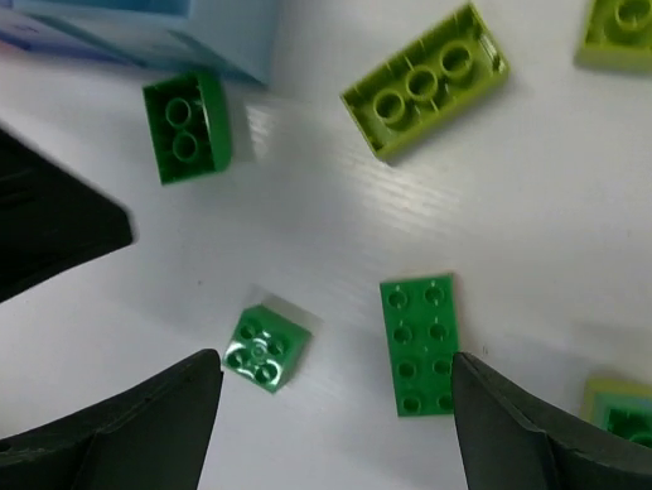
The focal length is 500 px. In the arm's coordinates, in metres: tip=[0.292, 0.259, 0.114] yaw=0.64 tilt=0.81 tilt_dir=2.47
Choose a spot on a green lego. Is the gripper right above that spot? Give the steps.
Green lego: pixel (455, 63)
Going straight down, the gripper lands at: (385, 326)
Gap right in the picture ~ 0.029 m
Gap up in the picture ~ 0.111 m
Picture right, in the arm's axes = (cos(yaw), sin(yaw)) = (cos(0.64), sin(0.64)) = (0.802, 0.597)
Picture up, in the arm's axes = (-sin(yaw), cos(yaw)) = (-0.597, 0.802)
Move = gap right * picture right + gap up * picture up = 0.029 * (0.802, 0.597) + 0.111 * (-0.597, 0.802) = (-0.043, 0.106) m
Target = tip + move = (0.292, 0.259) + (-0.043, 0.106) = (0.249, 0.365) m
Distance to move = sqrt((-0.043)**2 + 0.106**2) = 0.114 m
Lined up (within 0.02 m)? 0.114 >= 0.02, so no
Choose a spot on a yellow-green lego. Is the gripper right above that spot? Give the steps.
Yellow-green lego: pixel (628, 34)
Going straight down, the gripper lands at: (385, 326)
Gap right in the picture ~ 0.094 m
Gap up in the picture ~ 0.116 m
Picture right, in the arm's axes = (cos(yaw), sin(yaw)) = (cos(0.64), sin(0.64)) = (0.802, 0.597)
Picture up, in the arm's axes = (-sin(yaw), cos(yaw)) = (-0.597, 0.802)
Move = gap right * picture right + gap up * picture up = 0.094 * (0.802, 0.597) + 0.116 * (-0.597, 0.802) = (0.006, 0.149) m
Target = tip + move = (0.292, 0.259) + (0.006, 0.149) = (0.298, 0.408) m
Distance to move = sqrt(0.006**2 + 0.149**2) = 0.149 m
Lined up (within 0.02 m)? 0.149 >= 0.02, so no
